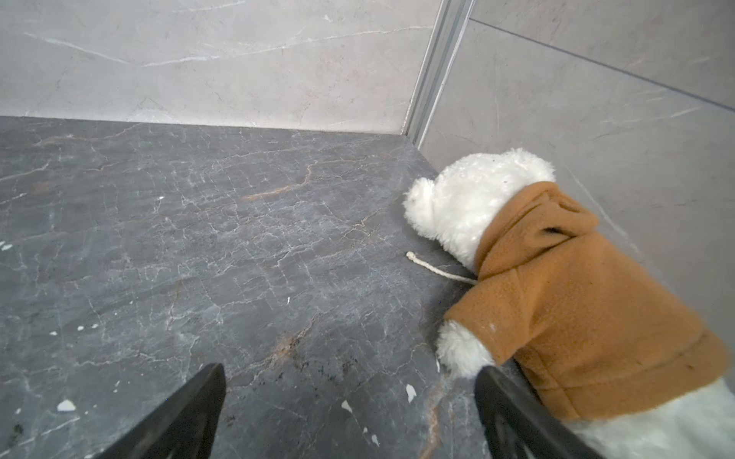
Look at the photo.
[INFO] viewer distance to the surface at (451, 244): 248 mm
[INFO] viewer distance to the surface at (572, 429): 164 mm
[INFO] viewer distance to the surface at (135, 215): 246 mm
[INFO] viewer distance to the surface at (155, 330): 181 mm
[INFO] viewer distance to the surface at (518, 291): 184 mm
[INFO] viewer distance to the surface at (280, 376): 176 mm
